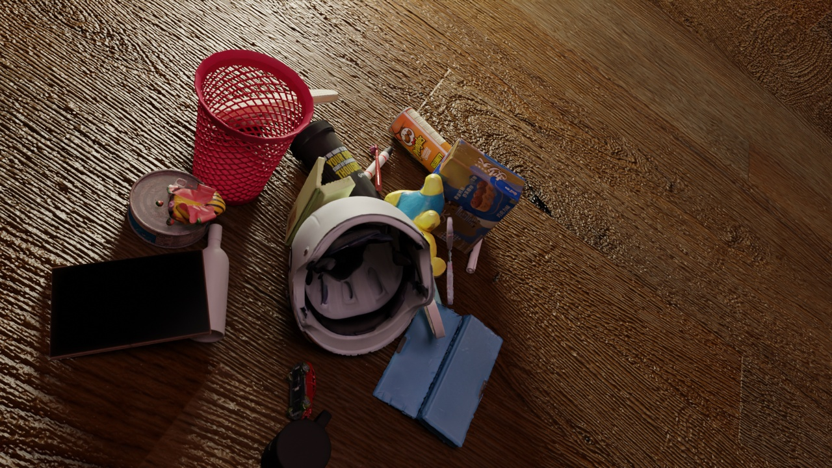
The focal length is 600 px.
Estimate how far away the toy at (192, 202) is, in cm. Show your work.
Opposite edges: (167, 204), (225, 204)
True size parallel to the image plane ≈ 9.2 cm
Size in the image = 225 - 167 = 58 px
Distance = focal length * true size / size in the image = 600 * 9.2 / 58 = 95.2 cm
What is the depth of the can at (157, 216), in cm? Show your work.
Opposite edges: (129, 223), (207, 223)
True size parallel to the image plane ≈ 12.9 cm
Size in the image = 207 - 129 = 78 px
Distance = focal length * true size / size in the image = 600 * 12.9 / 78 = 99.2 cm
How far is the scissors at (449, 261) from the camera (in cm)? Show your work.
Opposite edges: (449, 216), (449, 305)
True size parallel to the image plane ≈ 16.8 cm
Size in the image = 305 - 216 = 89 px
Distance = focal length * true size / size in the image = 600 * 16.8 / 89 = 113.3 cm
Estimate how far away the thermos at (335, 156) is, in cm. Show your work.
Opposite edges: (320, 119), (375, 197)
True size parallel to the image plane ≈ 18.7 cm
Size in the image = sqrt((375 - 320)^2 + (197 - 119)^2) = 95 px
Distance = focal length * true size / size in the image = 600 * 18.7 / 95 = 118.1 cm
